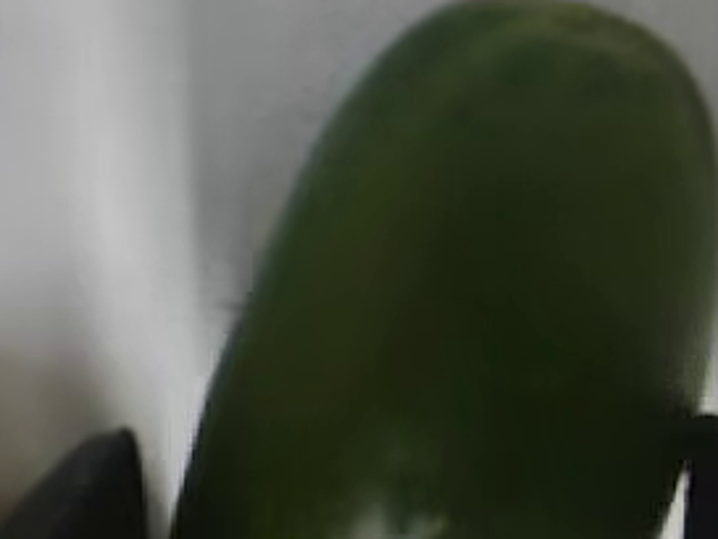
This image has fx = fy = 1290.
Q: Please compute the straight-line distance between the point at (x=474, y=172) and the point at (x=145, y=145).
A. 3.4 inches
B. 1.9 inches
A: B
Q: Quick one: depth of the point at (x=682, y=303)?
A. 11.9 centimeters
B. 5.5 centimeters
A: A
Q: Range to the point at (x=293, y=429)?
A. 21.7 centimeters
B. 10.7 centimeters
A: B
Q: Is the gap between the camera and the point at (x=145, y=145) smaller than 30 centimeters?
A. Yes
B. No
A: A
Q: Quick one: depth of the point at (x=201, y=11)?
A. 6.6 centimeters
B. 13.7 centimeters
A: B
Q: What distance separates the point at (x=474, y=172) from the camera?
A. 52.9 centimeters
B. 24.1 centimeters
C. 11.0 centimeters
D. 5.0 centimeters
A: C
